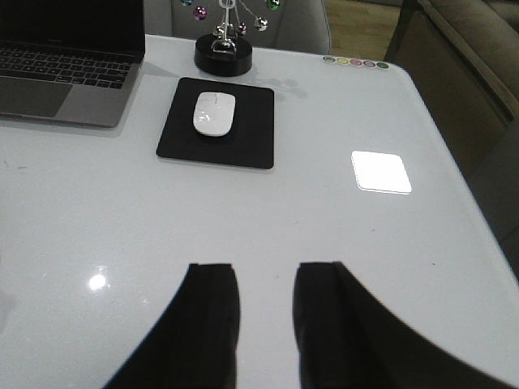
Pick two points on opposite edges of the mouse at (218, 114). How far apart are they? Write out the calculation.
Actual span ≈ 5.9 cm
Endpoints: (193, 111), (233, 116)
Span in the image = √((233 - 193)² + (116 - 111)²) = 40 px
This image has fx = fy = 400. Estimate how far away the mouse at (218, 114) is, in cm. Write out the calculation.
Depth = focal length · actual span / span in the image = 400 · 5.9 / 40 = 59.0 cm
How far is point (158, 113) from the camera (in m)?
0.613
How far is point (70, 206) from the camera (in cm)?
46.9
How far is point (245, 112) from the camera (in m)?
0.640
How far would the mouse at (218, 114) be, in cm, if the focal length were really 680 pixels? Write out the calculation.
Depth = focal length · actual span / span in the image = 680 · 5.9 / 40 = 100.3 cm
